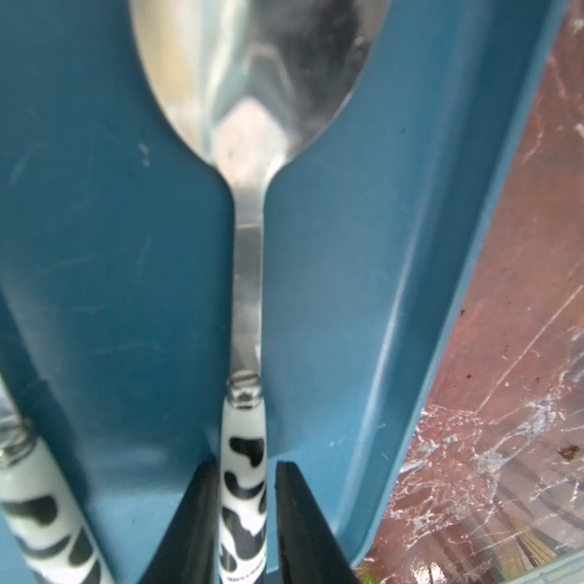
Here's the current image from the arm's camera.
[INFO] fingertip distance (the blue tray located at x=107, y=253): 3 inches
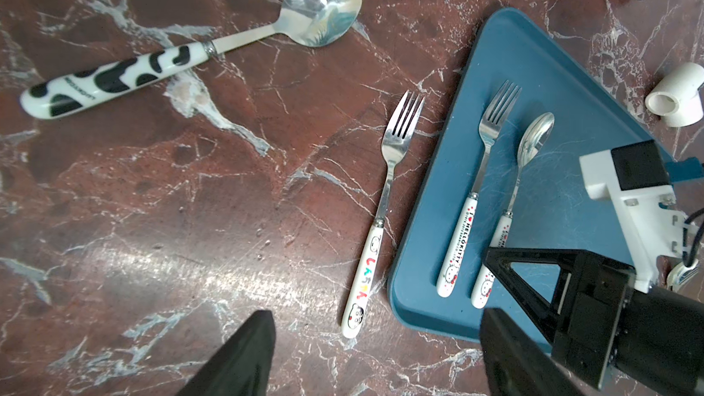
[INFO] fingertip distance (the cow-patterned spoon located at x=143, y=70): 6 inches
